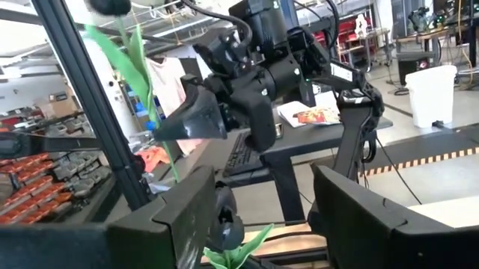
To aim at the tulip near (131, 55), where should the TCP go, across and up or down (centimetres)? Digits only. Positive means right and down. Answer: -10.7, -4.8
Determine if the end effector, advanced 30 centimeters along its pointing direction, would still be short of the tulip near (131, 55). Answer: no
